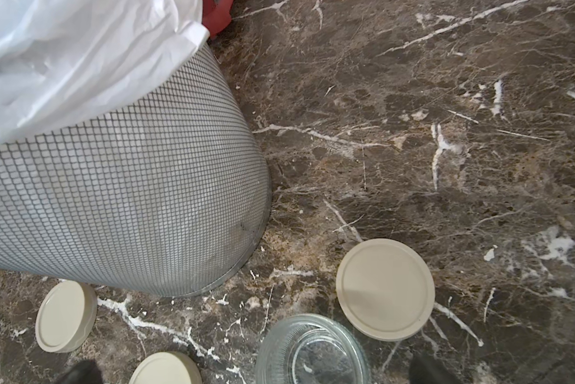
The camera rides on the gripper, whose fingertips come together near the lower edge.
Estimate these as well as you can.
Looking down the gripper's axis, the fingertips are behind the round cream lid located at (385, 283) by 152 mm.
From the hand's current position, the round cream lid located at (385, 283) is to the right.
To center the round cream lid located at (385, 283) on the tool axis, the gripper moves 110 mm to the right and 99 mm down.
